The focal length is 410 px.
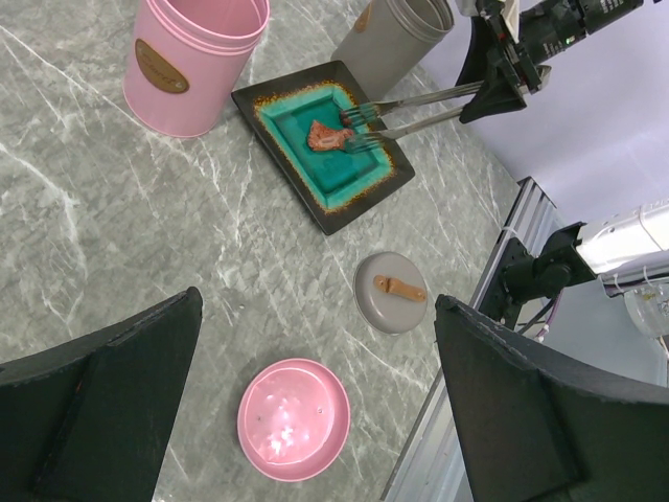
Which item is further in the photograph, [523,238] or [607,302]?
[607,302]

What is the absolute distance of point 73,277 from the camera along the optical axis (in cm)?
35.8

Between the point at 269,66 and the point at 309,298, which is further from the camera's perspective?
the point at 269,66

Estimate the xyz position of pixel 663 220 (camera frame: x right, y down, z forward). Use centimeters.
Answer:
(39.2, -4.0, 48.1)

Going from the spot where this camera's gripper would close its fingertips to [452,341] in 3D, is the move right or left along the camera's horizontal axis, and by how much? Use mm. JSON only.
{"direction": "right", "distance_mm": 43}

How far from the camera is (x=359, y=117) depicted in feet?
1.879

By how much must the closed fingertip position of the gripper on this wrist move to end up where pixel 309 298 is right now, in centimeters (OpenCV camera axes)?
(-2.1, 3.5, 33.0)

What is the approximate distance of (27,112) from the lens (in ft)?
1.249

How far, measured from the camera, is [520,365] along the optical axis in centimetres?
8.4

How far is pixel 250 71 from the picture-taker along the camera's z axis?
0.541 metres

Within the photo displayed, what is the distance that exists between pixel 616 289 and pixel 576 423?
983mm

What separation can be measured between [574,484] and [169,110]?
1.448 ft

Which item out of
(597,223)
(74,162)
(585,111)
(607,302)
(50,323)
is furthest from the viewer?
(607,302)

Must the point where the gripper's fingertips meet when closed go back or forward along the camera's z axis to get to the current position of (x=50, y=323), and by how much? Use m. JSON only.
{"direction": "forward", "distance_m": 0.189}

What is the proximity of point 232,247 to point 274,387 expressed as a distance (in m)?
0.155

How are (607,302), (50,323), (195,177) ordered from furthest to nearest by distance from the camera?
1. (607,302)
2. (195,177)
3. (50,323)

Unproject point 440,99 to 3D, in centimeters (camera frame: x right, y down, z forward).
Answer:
(14.4, -20.6, 54.6)

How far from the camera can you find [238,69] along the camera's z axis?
0.392 meters

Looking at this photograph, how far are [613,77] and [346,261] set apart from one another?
0.556 m

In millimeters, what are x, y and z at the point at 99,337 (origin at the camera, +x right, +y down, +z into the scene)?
(-57, 21, 100)

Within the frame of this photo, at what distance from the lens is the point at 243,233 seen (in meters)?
0.460

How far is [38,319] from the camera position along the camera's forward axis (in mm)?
335

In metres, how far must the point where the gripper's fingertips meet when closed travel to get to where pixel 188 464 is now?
0.296

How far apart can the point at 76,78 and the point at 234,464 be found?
0.415 meters

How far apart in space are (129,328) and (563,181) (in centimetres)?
90.3

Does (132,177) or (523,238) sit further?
(523,238)

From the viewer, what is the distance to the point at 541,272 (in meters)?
0.599
